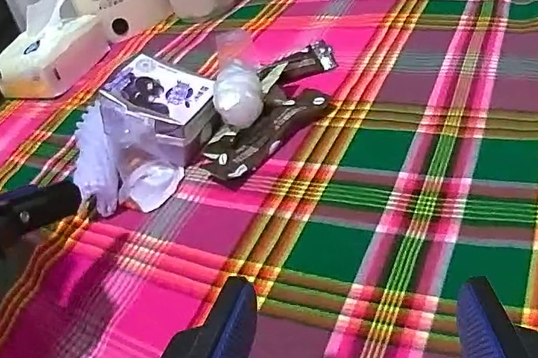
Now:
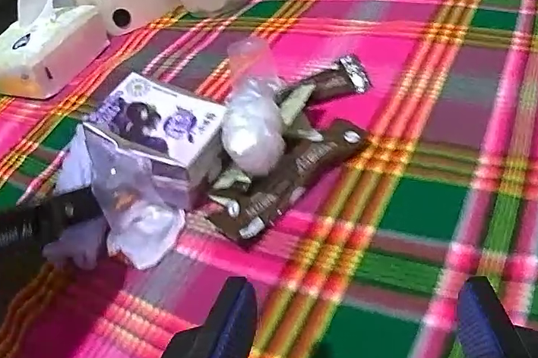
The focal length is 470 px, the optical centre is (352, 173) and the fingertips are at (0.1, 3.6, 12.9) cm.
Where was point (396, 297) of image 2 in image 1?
[353, 213]
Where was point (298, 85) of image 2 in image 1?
[275, 65]
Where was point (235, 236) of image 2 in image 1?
[224, 178]
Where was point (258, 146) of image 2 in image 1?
[241, 104]
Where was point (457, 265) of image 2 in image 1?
[403, 188]
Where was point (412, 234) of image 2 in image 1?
[367, 168]
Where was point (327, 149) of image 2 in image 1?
[298, 110]
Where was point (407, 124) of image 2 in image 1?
[365, 90]
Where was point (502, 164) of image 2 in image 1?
[444, 114]
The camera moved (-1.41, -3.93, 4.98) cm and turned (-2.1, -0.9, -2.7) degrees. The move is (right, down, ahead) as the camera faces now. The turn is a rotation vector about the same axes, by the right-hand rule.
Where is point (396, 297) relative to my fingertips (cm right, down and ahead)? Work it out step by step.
In image 1: (353, 213)
Lens distortion: small
Corrected for the turn = (353, 213) rotated by (2.1, 0.9, 2.7) degrees = (359, 196)
Parallax in y = 196 - 297 = -101 px
Pixels from centre = 196 - 173 = 23 px
Depth = (focal length × move down - pixels from centre × move ahead) / parallax = (470 × (-3.93) - 23 × 4.98) / (-101) = (-1847.1 - 114.54) / (-101) = -1961.64 / (-101) = 19.4 cm
Right of the camera ≈ 1.9 cm
Down from the camera ≈ 5.3 cm
From the fingertips = (right, down, depth) - fingertips = (1.9, 5.3, 19.4) - (0.1, 3.6, 12.9) = (1.8, 1.7, 6.5) cm
If I closed now, would that point be between the fingertips? no
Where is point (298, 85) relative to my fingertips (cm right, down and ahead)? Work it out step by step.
In image 1: (275, 65)
Lens distortion: too large to triangulate
Depth by eye ≈ 27.3 cm
Right of the camera = (x - centre x) × depth / focal length = (298 - 352) × 27.3 / 470 = -3.1 cm
Down from the camera = (y - centre y) × depth / focal length = (85 - 173) × 27.3 / 470 = -5.1 cm
From the fingertips = (right, down, depth) - fingertips = (-3.1, -5.1, 27.3) - (0.1, 3.6, 12.9) = (-3.2, -8.7, 14.4) cm
If I closed now, would that point be between the fingertips? no
